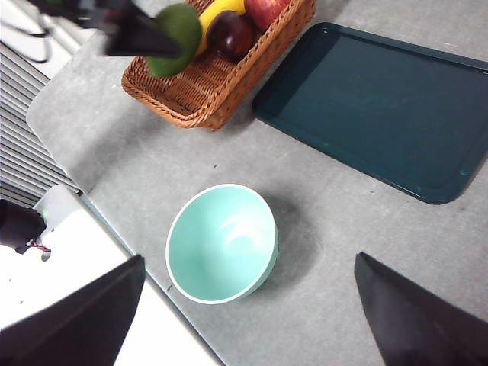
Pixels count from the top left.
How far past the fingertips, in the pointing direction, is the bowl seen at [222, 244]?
Around 23.6 centimeters.
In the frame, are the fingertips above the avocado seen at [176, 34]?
Nope.
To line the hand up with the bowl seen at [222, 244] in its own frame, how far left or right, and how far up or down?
Left 3.2 centimeters; down 13.7 centimeters.
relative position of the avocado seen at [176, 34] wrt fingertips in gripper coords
Left 9.0 centimeters; up 8.7 centimeters; forward 35.5 centimeters.
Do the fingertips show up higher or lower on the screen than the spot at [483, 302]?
Higher.
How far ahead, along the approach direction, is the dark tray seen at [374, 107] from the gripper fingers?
Around 29.1 centimeters.
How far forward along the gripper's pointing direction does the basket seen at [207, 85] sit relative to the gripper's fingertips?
Around 43.2 centimeters.
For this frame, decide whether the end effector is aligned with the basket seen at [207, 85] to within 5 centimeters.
Nope.
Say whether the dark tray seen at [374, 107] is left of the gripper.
Nope.
